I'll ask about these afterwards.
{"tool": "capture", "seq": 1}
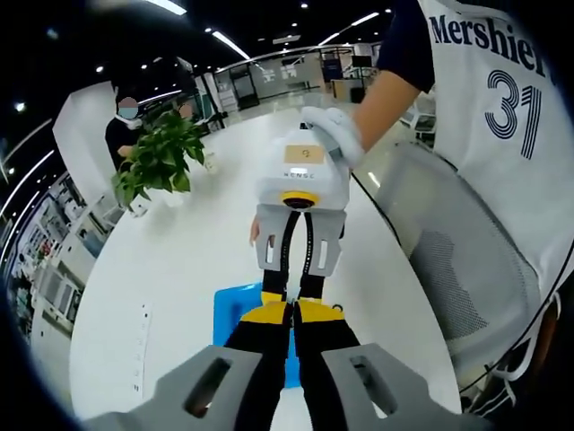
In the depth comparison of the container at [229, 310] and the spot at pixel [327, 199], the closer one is the spot at pixel [327, 199].
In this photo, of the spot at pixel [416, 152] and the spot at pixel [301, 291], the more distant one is the spot at pixel [416, 152].
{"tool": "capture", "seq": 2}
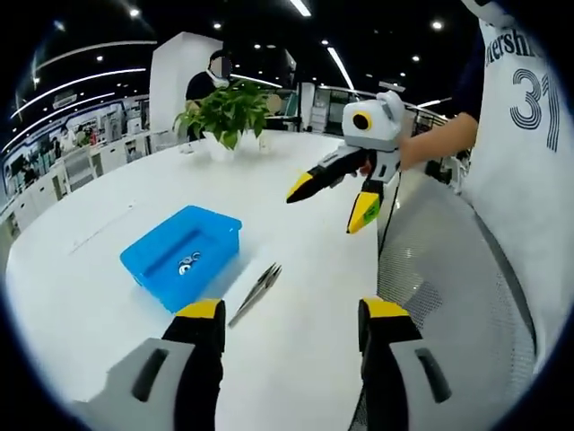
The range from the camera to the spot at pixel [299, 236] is 0.348 m.
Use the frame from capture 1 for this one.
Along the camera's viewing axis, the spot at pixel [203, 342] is 0.262 m out.
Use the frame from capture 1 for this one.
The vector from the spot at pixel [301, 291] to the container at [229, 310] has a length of 0.194 m.
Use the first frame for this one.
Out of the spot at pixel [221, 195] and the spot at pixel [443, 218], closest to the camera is the spot at pixel [443, 218].
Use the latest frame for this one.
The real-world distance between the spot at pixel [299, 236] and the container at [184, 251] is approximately 0.206 m.
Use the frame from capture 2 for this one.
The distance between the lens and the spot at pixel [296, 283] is 0.255 m.
